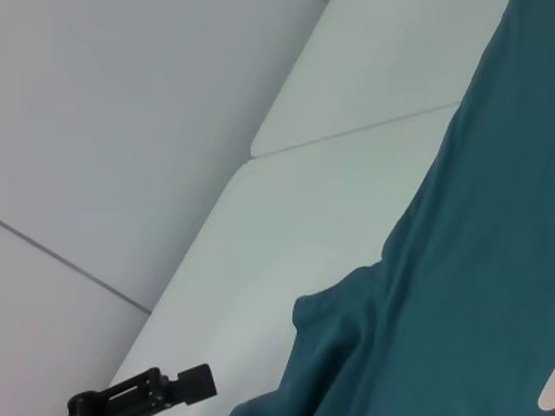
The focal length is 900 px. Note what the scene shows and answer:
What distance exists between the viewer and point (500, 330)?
43.7 centimetres

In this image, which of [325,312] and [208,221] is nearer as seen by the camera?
[325,312]

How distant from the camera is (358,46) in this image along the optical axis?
0.829m

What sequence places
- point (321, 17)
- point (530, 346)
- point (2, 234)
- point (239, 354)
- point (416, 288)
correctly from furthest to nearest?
point (321, 17) > point (2, 234) > point (239, 354) > point (416, 288) > point (530, 346)

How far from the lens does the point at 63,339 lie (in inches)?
33.98

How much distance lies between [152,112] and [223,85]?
82 millimetres

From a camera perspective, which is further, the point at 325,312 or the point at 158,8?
the point at 158,8

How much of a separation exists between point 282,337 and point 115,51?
38.4 centimetres

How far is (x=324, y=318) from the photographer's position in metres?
0.565

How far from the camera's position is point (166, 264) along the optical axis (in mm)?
911

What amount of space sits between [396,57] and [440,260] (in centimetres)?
28.0

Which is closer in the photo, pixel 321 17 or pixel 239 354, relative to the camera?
pixel 239 354

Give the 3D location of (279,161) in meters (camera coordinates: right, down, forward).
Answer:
(0.002, -0.042, 0.824)

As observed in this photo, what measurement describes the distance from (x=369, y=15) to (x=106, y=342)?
39.9cm

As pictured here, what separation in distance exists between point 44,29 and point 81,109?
0.259ft

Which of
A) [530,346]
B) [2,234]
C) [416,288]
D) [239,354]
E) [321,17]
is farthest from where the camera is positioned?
[321,17]

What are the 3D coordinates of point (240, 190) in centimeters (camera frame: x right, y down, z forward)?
(-3.5, -1.7, 86.2)

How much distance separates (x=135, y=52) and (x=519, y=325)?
56.6cm

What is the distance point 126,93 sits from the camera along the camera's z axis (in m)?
0.884

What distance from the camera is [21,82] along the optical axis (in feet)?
2.746

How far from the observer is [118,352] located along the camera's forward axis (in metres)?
0.889

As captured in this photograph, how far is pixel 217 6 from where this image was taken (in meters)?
0.932

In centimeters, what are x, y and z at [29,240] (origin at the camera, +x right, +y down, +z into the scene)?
(-22.4, 3.0, 84.7)
